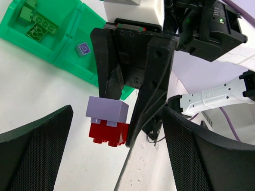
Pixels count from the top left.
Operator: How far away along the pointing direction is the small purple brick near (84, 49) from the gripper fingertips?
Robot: Around 31.3cm to go.
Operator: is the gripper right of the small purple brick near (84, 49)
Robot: Yes.
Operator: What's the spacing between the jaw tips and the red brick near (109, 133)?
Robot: Close to 2.9cm.
